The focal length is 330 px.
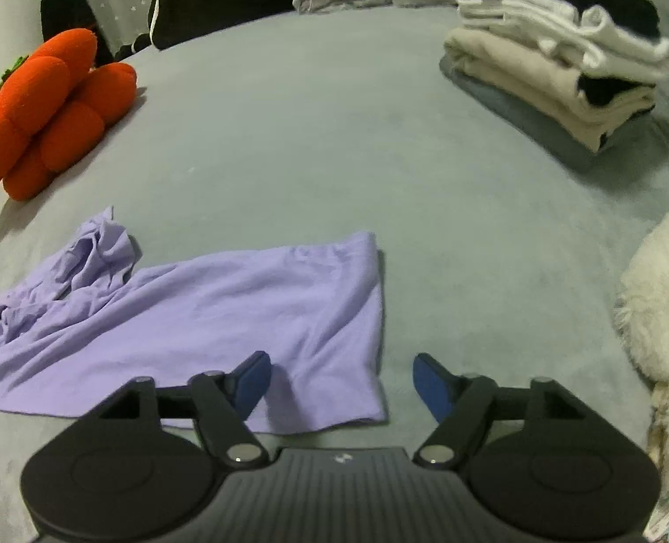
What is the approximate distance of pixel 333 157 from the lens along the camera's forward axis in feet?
0.86

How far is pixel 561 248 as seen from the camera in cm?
18.1

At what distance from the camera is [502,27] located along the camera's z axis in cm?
19.4

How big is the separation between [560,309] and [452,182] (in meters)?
0.12

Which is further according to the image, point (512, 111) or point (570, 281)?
point (512, 111)

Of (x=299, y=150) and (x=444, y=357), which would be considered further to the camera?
(x=299, y=150)

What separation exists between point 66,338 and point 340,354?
0.22 meters

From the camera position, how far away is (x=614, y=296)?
6.04 inches

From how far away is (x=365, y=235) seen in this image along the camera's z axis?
0.667 feet

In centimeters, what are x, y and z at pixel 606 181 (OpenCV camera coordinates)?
(23.4, -8.0, 20.2)

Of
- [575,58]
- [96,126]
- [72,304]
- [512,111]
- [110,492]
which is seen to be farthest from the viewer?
[96,126]

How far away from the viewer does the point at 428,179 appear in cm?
23.3

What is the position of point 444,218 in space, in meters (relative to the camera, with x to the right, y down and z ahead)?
(0.074, -0.036, 0.210)

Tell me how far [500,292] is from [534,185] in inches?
4.20

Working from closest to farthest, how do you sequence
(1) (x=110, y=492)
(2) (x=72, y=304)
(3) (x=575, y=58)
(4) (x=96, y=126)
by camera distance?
1. (1) (x=110, y=492)
2. (3) (x=575, y=58)
3. (2) (x=72, y=304)
4. (4) (x=96, y=126)

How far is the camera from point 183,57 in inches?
24.72

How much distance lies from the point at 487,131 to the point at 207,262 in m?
0.26

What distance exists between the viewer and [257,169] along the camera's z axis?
10.66 inches

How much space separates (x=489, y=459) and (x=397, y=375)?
11.2cm

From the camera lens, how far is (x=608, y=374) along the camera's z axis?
0.13 metres

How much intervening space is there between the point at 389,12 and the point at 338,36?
216 millimetres

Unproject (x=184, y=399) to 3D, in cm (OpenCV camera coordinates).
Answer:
(-4.4, 3.7, 8.4)

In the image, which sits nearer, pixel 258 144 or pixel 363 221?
pixel 363 221
